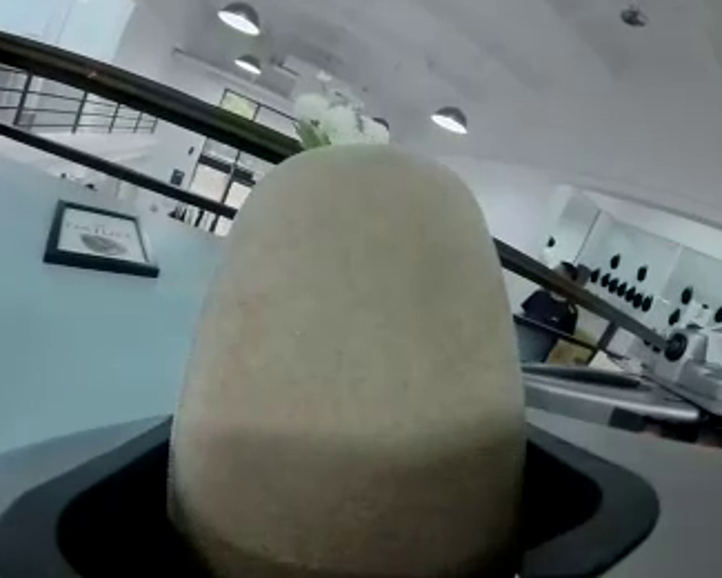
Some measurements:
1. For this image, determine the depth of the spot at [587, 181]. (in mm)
3953 mm
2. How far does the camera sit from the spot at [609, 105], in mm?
3450 mm
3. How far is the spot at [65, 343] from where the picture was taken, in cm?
27.6 cm
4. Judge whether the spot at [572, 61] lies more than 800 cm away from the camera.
no
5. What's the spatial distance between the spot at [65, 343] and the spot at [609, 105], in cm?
534.8 cm
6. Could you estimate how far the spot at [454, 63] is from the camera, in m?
4.558 m
